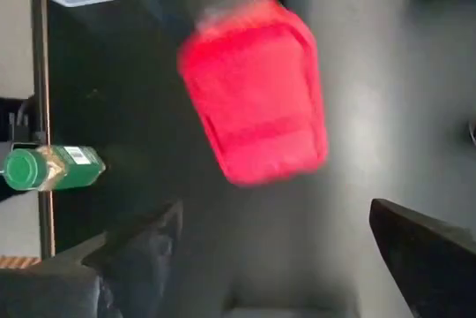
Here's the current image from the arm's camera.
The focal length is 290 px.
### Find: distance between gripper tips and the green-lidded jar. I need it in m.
The Euclidean distance from the gripper fingertips to the green-lidded jar is 0.318 m.

